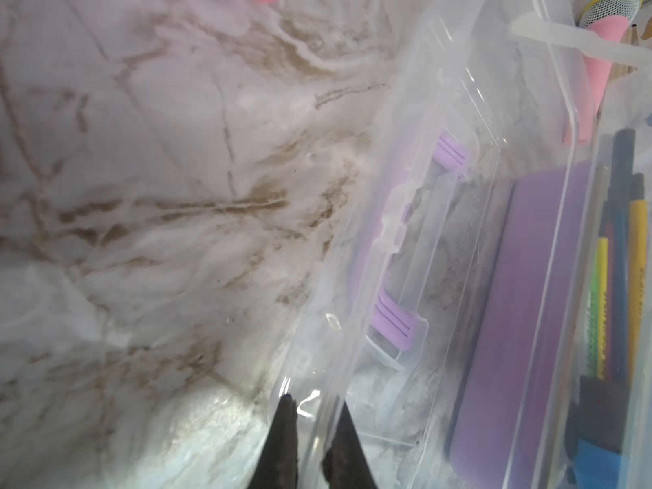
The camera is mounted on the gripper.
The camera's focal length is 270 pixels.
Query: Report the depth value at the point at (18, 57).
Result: Roughly 2.9 in.
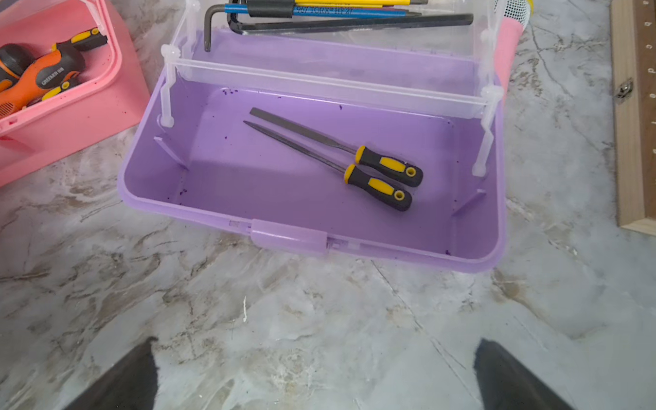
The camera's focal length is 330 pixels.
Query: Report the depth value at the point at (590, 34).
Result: Roughly 13.5 in.
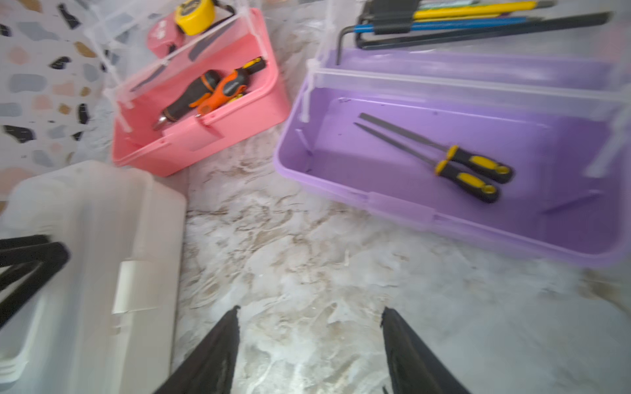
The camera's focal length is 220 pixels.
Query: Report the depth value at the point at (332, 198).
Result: Roughly 10.8 in.
